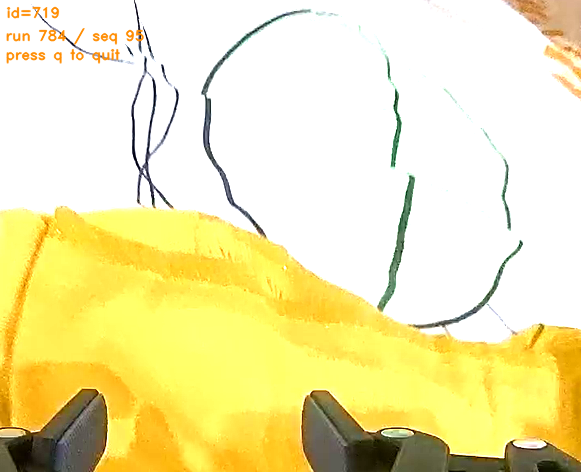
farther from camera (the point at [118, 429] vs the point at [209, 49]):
The point at [209, 49].
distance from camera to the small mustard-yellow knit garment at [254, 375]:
0.23 m.
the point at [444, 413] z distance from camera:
0.28 m.
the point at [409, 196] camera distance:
0.37 m.
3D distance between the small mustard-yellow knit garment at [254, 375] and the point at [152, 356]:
0.04 m.
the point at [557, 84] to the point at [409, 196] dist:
0.38 m.
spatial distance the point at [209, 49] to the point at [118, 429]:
0.24 m.
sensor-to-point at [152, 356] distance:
0.22 m.
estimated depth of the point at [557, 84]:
0.63 m.
